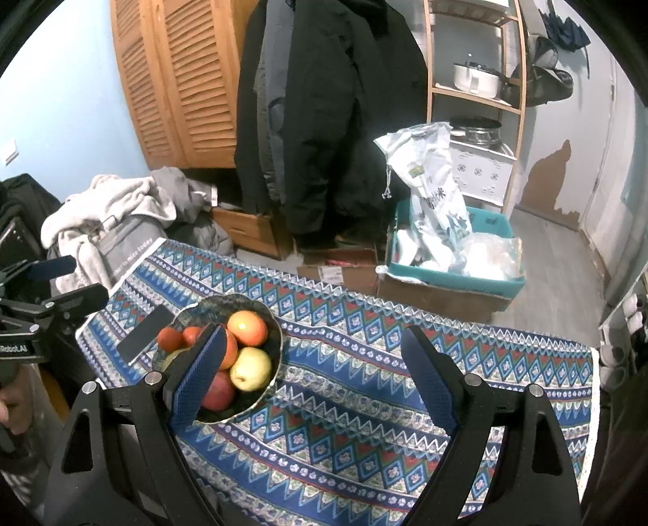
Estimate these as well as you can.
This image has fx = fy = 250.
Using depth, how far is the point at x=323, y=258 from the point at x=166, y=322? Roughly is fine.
About 590 millimetres
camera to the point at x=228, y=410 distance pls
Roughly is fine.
About 312 millimetres
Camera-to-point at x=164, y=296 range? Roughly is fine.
About 515 millimetres
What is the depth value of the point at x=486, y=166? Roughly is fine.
About 555 millimetres
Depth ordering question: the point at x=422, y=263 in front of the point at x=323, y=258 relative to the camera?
Yes
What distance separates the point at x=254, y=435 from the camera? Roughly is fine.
About 289 millimetres
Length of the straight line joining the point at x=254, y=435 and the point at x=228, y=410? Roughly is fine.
About 55 millimetres
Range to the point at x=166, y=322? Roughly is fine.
About 457 millimetres
